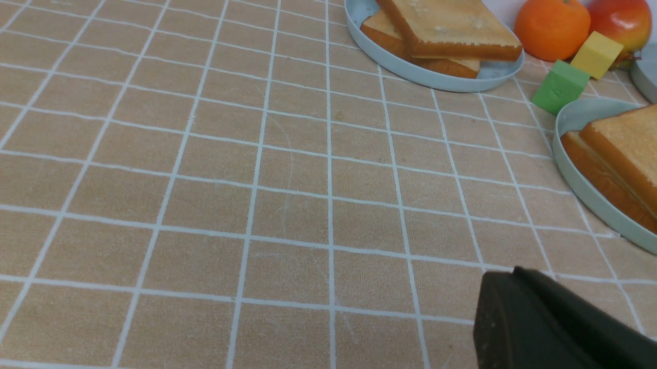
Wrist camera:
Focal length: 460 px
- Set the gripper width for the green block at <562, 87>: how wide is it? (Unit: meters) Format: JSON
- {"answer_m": 0.04}
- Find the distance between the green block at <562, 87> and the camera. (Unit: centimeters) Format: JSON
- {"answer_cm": 44}
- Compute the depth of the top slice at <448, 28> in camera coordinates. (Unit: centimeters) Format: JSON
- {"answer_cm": 43}
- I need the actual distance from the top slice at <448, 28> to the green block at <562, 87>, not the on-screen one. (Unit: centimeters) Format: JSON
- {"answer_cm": 12}
